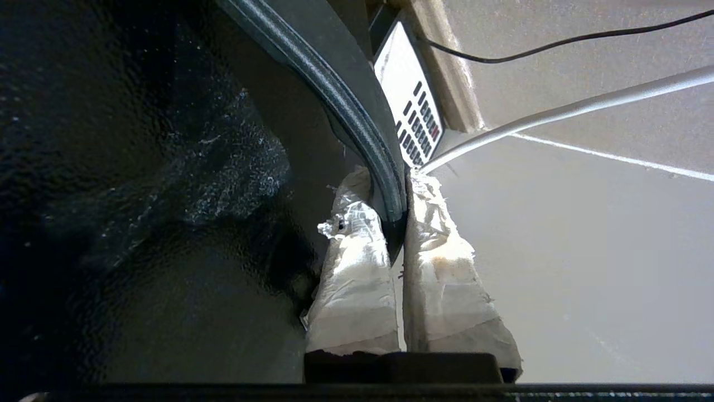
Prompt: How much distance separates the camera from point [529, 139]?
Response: Roughly 46.5 centimetres from the viewpoint.

